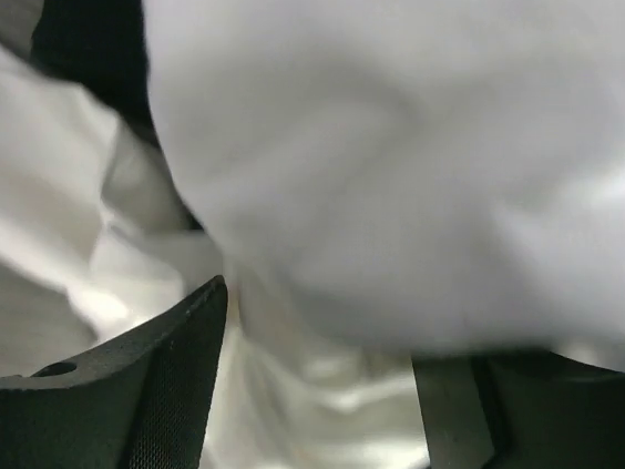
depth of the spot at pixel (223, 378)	151 mm
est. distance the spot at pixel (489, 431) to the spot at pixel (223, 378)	98 mm
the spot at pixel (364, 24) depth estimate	105 mm
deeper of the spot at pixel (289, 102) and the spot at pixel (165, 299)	The spot at pixel (165, 299)
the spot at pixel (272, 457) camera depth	148 mm
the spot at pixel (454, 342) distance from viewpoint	94 mm
